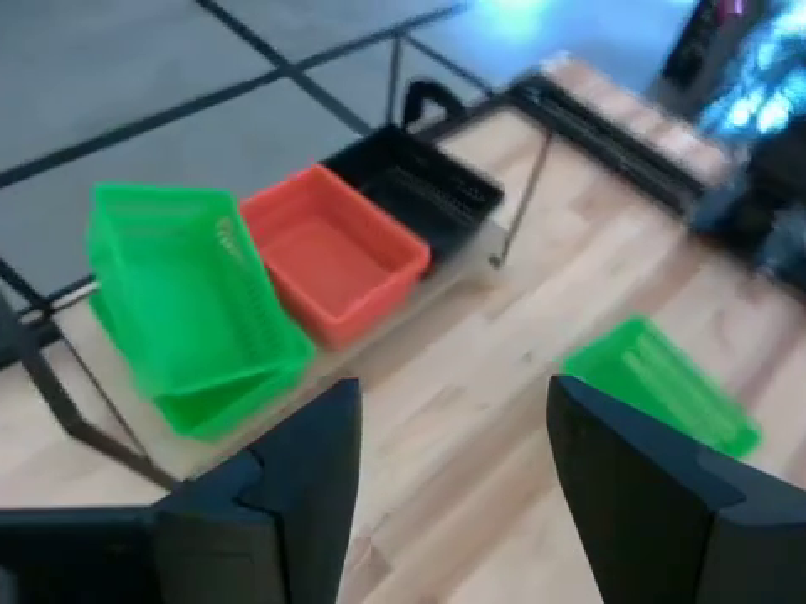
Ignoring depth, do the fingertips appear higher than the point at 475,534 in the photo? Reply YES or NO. YES.
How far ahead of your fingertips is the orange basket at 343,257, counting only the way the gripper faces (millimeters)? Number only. 415
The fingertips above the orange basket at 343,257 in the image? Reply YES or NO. NO.
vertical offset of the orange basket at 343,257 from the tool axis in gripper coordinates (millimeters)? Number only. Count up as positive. -78
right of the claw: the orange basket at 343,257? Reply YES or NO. NO.
